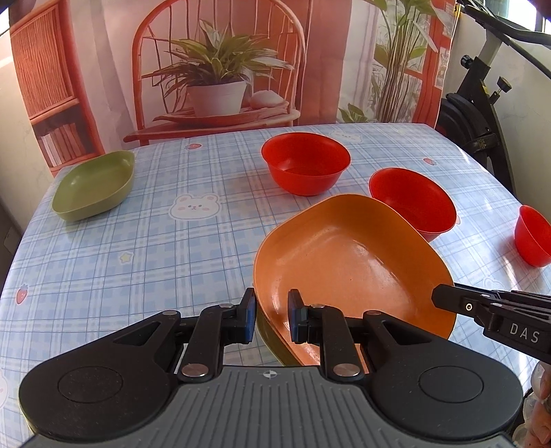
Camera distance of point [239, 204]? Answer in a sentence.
That's 32.5 cm.
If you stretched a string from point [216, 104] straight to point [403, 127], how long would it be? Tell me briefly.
~48.4 cm
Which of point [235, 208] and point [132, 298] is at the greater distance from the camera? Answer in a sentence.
That's point [235, 208].
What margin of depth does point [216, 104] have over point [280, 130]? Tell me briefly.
Just about 8.3 cm.
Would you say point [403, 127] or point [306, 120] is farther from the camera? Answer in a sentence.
Point [306, 120] is deeper.
